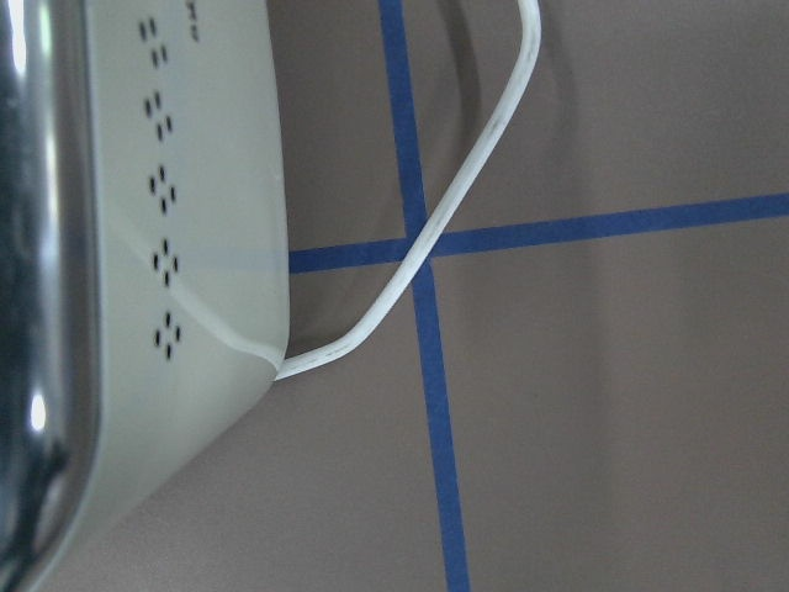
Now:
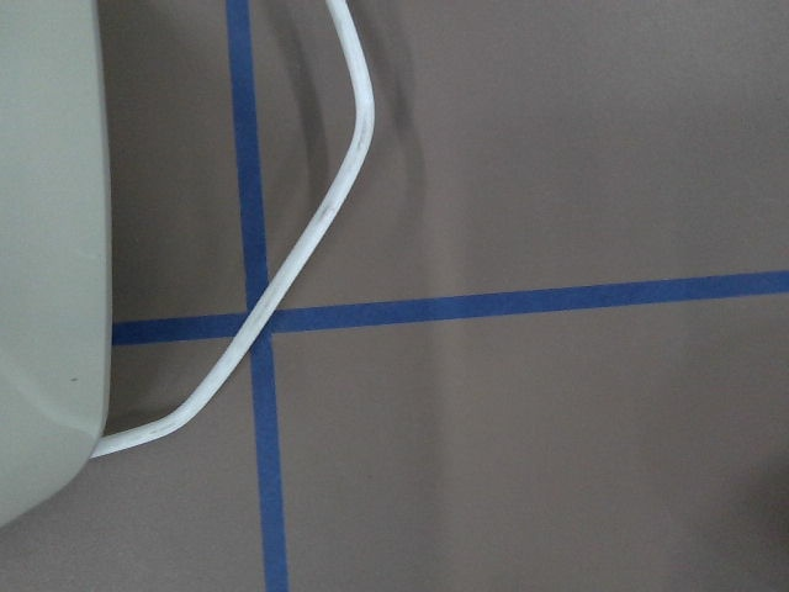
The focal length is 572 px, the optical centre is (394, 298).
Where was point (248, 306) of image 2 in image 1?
[407, 231]
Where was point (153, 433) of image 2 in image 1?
[328, 355]
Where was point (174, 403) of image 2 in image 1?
[344, 327]
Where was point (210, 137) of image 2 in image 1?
[362, 65]
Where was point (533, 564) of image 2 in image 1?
[698, 475]
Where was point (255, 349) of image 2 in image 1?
[418, 273]
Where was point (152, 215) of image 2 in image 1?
[308, 145]
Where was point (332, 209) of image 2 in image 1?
[502, 122]
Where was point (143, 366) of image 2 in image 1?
[308, 295]
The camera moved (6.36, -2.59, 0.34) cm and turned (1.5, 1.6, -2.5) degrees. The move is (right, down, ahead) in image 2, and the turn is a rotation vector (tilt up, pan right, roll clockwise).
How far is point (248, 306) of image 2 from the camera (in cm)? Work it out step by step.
Same point in image 1: (407, 231)
Lens distortion: small
Without the rotation = (407, 231) rotated by (-1.5, -1.6, 2.5) degrees = (394, 246)
Disparity in x = 394 − 248 = 146 px
Pixels from centre = 394 − 394 = 0 px
Depth = (focal length × move right − pixels from centre × move ahead) / disparity = (572 × 6.36 − 0 × 0.34) / 146 = (3637.92 − 0) / 146 = 3637.92 / 146 = 24.9 cm
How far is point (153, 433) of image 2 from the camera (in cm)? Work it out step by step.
Same point in image 1: (328, 355)
Lens distortion: small
Without the rotation = (328, 355) rotated by (-1.5, -1.6, 2.5) degrees = (309, 367)
Disparity in x = 309 − 153 = 156 px
Pixels from centre = 309 − 394 = -85 px
Depth = (focal length × move right − pixels from centre × move ahead) / disparity = (572 × 6.36 − (-85) × 0.34) / 156 = (3637.92 − (-28.9)) / 156 = 3666.82 / 156 = 23.5 cm
